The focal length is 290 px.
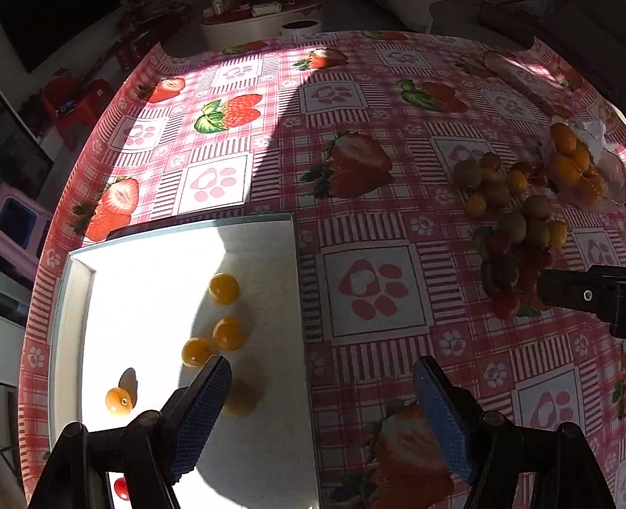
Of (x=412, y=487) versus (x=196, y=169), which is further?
(x=196, y=169)

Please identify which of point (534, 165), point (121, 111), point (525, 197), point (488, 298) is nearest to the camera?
point (488, 298)

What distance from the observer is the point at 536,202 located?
0.197 m

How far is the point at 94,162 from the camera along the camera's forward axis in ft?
0.845

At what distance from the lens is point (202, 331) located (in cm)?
18.6

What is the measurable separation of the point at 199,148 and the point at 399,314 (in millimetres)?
262

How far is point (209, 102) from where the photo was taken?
1.102ft

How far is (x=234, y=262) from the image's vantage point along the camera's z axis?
210 millimetres

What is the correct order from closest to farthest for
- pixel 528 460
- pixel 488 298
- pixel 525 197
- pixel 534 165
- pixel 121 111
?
1. pixel 528 460
2. pixel 488 298
3. pixel 525 197
4. pixel 534 165
5. pixel 121 111

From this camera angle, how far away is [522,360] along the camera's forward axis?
0.158 m

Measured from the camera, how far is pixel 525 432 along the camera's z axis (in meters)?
0.055

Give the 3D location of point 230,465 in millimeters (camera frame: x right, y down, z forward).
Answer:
(-54, 131, 142)

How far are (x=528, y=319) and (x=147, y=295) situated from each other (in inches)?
11.68

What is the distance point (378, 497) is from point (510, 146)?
14.04 inches

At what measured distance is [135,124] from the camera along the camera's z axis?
318 mm

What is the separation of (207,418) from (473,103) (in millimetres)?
413

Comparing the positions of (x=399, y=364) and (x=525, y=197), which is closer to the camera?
(x=399, y=364)

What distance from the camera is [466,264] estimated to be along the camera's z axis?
19.8 centimetres

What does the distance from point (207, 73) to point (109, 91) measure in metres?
1.752

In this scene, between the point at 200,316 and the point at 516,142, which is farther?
the point at 516,142

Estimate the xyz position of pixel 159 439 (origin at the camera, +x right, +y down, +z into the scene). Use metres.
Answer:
(-0.043, 0.049, 0.060)

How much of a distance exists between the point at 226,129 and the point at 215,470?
1.055ft

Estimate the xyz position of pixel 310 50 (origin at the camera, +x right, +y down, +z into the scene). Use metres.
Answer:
(-0.006, -0.331, 0.387)
